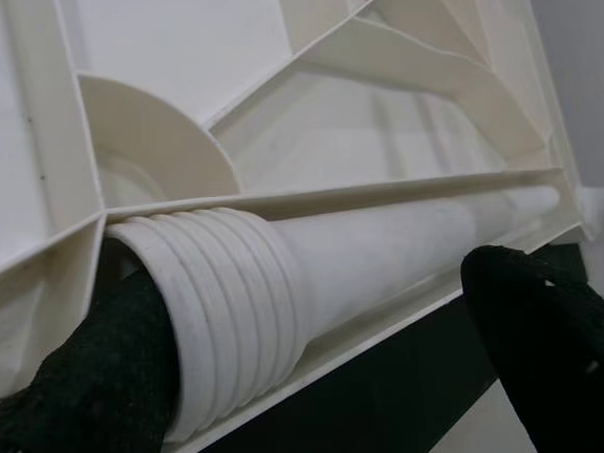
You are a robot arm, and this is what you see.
What's the z-distance of the spot at pixel (15, 362) from the camera? In centimeters, please. Format: JSON
=> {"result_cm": 8.7}
is the spot at pixel (93, 324) behind the spot at pixel (34, 323) depth-wise
Format: JSON
=> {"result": false}
Given 20 cm, is the spot at pixel (313, 302) nearer the camera than that? Format: JSON
=> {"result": true}
Camera distance of the spot at pixel (249, 199)? In centimeters, please. Format: JSON
=> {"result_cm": 10.4}
